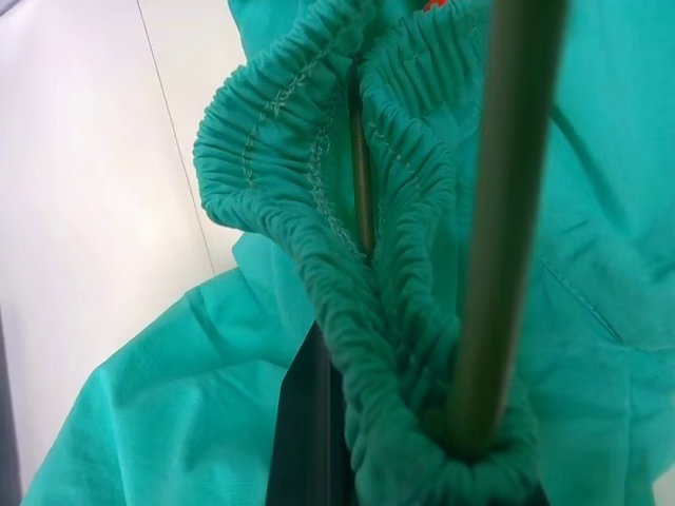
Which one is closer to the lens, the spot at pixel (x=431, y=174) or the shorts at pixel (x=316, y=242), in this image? The shorts at pixel (x=316, y=242)
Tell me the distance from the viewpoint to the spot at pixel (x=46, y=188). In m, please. 0.278 meters
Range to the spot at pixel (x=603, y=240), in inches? 4.8 inches
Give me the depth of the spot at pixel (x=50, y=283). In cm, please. 27.0 centimeters
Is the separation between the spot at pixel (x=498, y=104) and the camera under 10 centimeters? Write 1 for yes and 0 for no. 1
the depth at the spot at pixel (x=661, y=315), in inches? 4.6 inches
